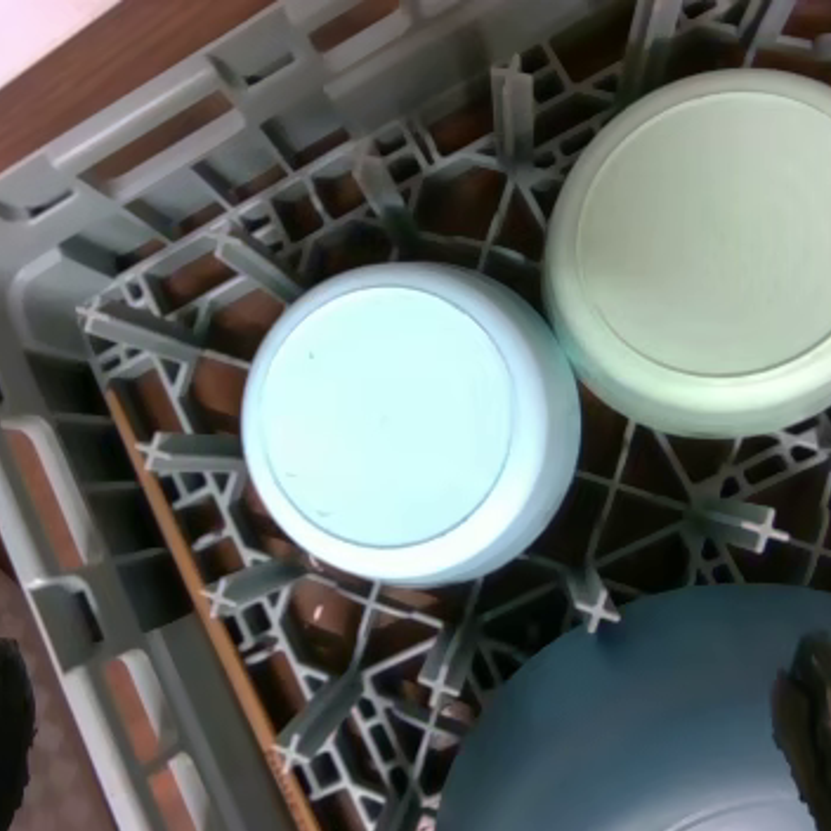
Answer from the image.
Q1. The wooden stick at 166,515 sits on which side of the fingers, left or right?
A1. Left

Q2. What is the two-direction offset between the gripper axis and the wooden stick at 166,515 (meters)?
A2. Left: 0.098m, then down: 0.102m

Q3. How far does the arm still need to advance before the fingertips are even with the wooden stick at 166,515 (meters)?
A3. 0.209m

